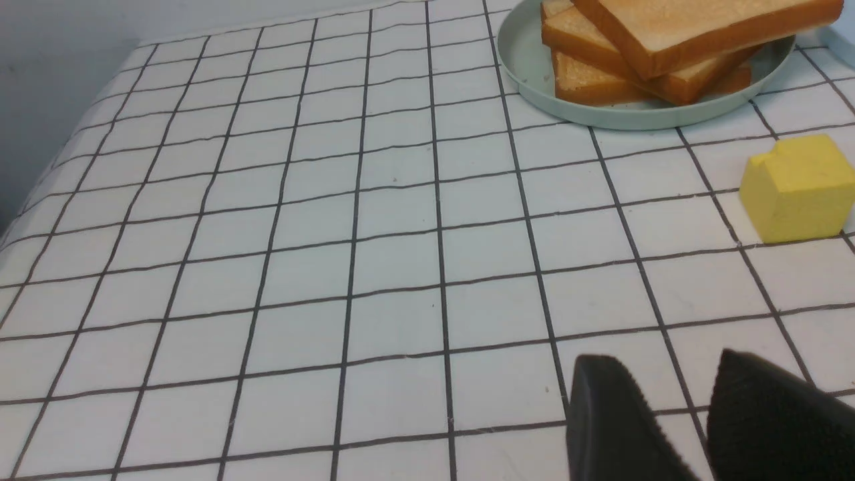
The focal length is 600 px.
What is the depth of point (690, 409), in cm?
24.0
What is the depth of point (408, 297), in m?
0.30
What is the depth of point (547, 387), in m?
0.26
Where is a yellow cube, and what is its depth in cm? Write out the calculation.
Location: (798, 190)
Endpoints: (791, 138), (803, 240)
Span in the image = sqrt((803 - 791)^2 + (240 - 138)^2) = 103 px
Real span: about 4.9 cm
Distance = focal length * real span / span in the image = 600 * 4.9 / 103 = 28.5 cm
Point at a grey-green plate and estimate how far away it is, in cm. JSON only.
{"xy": [527, 59], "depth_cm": 44.8}
